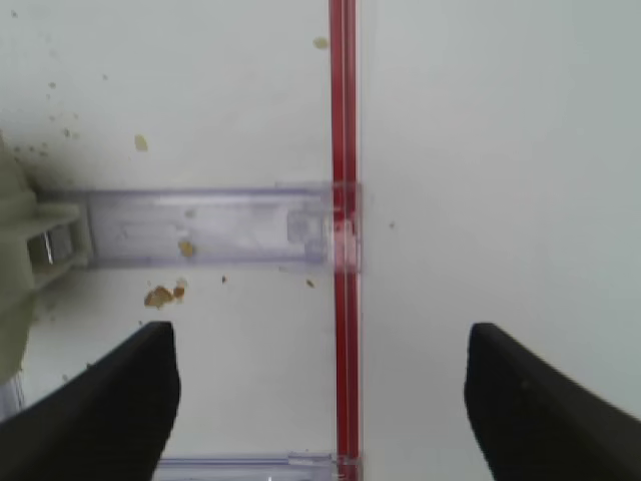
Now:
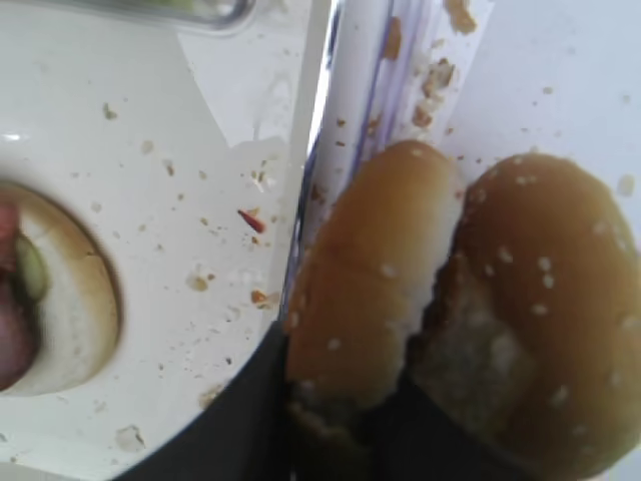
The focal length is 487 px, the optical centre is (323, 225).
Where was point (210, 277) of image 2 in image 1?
out of view
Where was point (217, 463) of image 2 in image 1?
on the gripper
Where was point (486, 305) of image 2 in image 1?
out of view
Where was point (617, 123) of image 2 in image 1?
[109, 100]
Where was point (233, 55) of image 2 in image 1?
out of view
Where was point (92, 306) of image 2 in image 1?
out of view
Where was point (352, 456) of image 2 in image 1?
moved
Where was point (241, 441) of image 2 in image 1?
on the gripper
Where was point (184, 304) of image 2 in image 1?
out of view
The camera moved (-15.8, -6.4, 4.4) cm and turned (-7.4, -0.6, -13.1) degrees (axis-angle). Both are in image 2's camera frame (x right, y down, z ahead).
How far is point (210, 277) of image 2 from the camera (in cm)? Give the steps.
In image 1: out of view, so can't triangulate
Depth by eye ≈ 18.2 cm
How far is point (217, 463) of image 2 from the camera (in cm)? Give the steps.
In image 1: it moves with the camera, so can't triangulate
Depth by eye ≈ 6.5 cm
